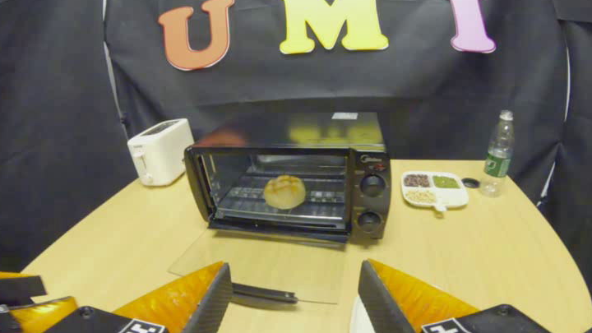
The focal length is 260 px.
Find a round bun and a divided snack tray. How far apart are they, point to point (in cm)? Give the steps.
Round bun: pixel (285, 188), depth ≈ 48.2 cm
Divided snack tray: pixel (432, 188), depth ≈ 52.7 cm
Offset in the image plane ≈ 32.2 cm
Depth offset = 52.7 - 48.2 = 4.5 cm
Distance = sqrt(offset in the image plane^2 + depth offset^2) = sqrt(32.2^2 + 4.5^2) = 32.5 cm
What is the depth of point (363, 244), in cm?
43.2
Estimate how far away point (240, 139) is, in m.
0.451
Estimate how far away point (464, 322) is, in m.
0.064
